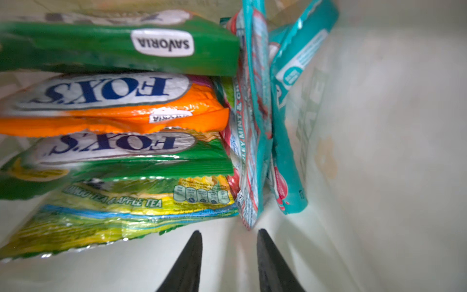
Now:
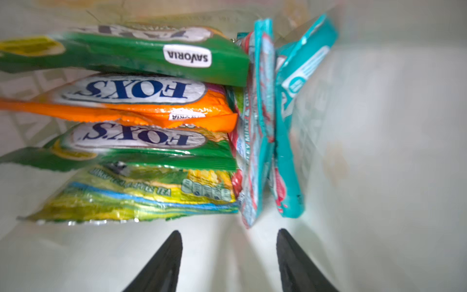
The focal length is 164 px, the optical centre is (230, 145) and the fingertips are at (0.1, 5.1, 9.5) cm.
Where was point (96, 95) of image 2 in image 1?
[58, 102]
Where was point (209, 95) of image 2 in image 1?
[194, 89]
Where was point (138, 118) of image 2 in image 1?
[110, 126]
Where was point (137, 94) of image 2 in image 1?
[108, 95]
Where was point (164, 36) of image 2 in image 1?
[132, 21]
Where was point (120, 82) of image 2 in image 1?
[86, 83]
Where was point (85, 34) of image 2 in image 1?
[26, 23]
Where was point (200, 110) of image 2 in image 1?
[185, 107]
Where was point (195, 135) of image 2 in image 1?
[183, 136]
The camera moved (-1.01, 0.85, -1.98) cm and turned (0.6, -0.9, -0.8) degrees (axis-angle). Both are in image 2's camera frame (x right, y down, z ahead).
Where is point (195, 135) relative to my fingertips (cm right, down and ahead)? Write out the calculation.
In image 1: (183, 136)
Lens distortion: small
Corrected for the turn = (183, 136) rotated by (-0.6, 0.9, 0.8) degrees = (186, 137)
Disparity in x = 186 − 195 = -9 px, too small to triangulate
Depth by eye ≈ 15.3 cm
Right of the camera = (x − centre x) × depth ÷ focal length = (195 − 230) × 15.3 ÷ 164 = -3.3 cm
Down from the camera = (y − centre y) × depth ÷ focal length = (135 − 145) × 15.3 ÷ 164 = -0.9 cm
From the fingertips = (right, down, depth) − fingertips = (-3.3, -0.9, 15.3) − (0.1, 5.1, 9.5) = (-3.4, -6.0, 5.8) cm
Between the fingers? no
